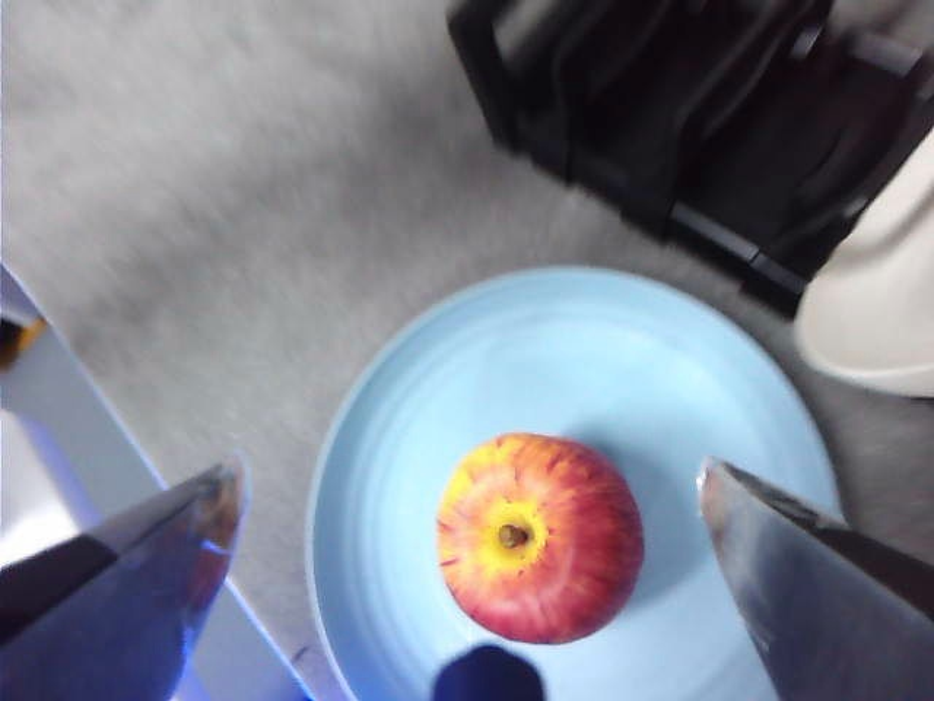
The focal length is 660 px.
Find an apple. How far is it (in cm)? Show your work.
Location: (540, 536)
Edges: (531, 641), (548, 436)
Apparent span = √((548 - 531)² + (641 - 436)²) = 206 px
True span ≈ 6.2 cm
Depth = focal length · true span / apparent span = 660 · 6.2 / 206 = 19.9 cm
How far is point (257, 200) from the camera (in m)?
0.374
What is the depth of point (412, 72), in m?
0.371
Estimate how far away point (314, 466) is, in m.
0.309
